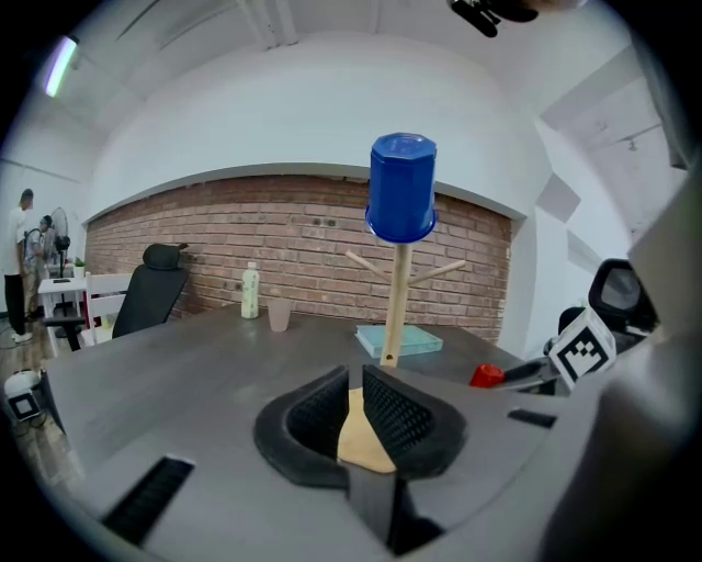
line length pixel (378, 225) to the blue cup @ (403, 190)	0.042 metres
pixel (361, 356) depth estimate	0.425 metres
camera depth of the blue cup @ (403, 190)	0.108 metres
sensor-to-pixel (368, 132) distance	0.597 metres
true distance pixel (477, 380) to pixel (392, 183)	0.322 metres
